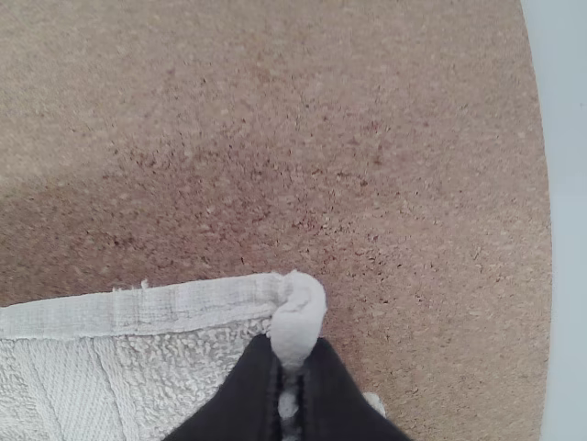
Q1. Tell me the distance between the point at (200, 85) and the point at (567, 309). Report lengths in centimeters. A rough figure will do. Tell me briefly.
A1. 14 centimetres

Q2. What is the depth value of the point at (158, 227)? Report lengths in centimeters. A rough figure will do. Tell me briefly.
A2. Approximately 13 centimetres.

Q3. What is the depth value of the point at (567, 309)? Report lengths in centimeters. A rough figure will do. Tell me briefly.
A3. Close to 14 centimetres.

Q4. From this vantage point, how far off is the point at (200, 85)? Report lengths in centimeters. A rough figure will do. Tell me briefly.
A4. 14 centimetres from the camera.

